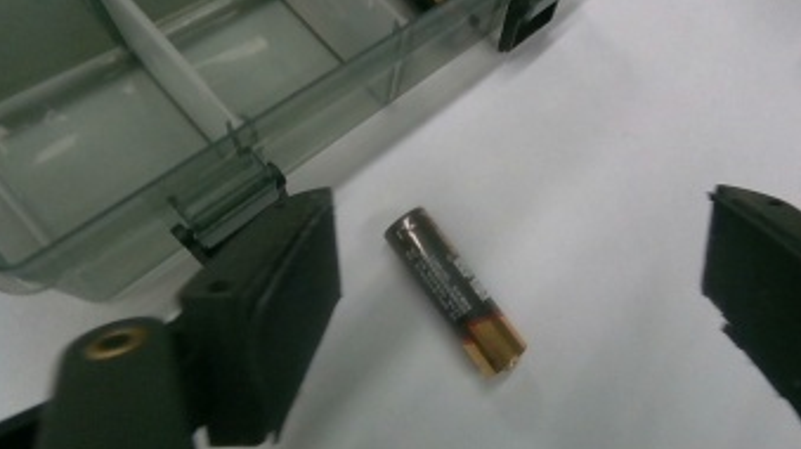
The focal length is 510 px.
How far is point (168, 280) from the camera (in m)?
0.134
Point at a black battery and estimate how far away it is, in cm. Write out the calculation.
Position in the image: (452, 289)
Edge pixels: (402, 219), (509, 369)
Apparent size = √((509 - 402)² + (369 - 219)²) = 184 px
Real size ≈ 4.9 cm
Distance from the camera = focal length × real size / apparent size = 510 × 4.9 / 184 = 13.6 cm
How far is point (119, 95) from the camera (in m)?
0.147
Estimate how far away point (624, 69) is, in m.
0.203
